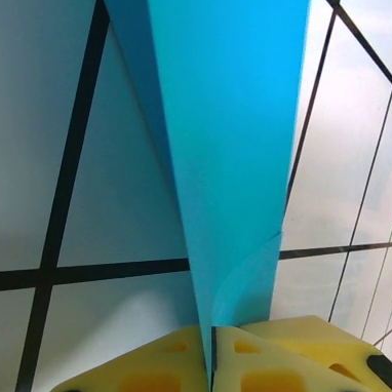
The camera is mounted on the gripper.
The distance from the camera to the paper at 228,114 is 0.111 metres.
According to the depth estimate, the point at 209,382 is 0.066 metres from the camera.
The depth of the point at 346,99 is 0.183 metres.
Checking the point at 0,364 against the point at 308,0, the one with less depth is the point at 0,364.
